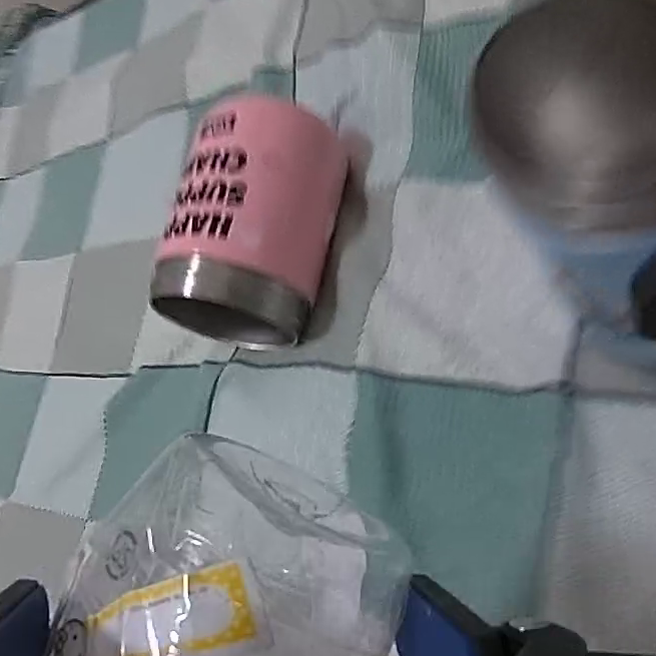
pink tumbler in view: 1
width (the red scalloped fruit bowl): can't see any red scalloped fruit bowl
